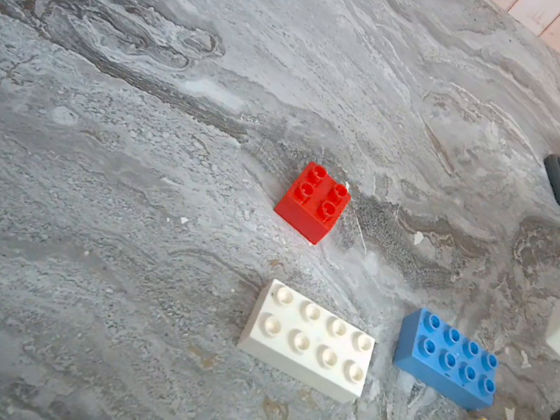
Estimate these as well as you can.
The point at (479,210) and the point at (471,102): which of them is farther from the lens?
point at (471,102)
The point at (179,402) is how far from the camera? [centimetres] Just the number.
20.9
What's the range from the camera to the point at (54,243)? [centimetres] Just the number.
22.3
